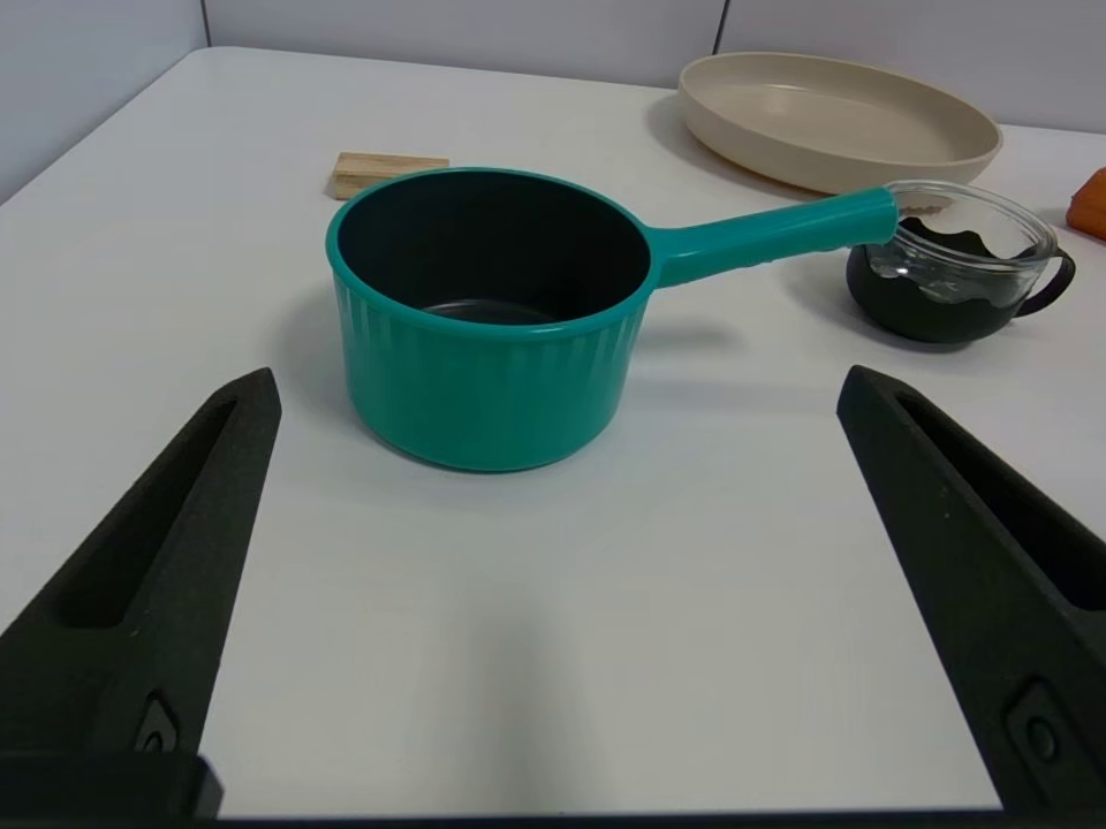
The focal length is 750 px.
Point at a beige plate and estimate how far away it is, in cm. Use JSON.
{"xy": [832, 124], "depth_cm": 54.9}
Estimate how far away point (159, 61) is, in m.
0.524
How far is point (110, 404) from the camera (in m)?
0.265
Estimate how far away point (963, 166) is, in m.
0.445
